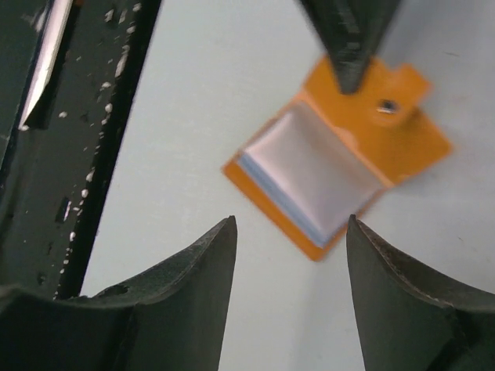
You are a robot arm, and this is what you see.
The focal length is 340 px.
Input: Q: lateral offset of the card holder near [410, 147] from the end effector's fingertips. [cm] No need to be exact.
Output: 8 centimetres right
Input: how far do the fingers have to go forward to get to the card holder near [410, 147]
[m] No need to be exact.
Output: 0.08 metres
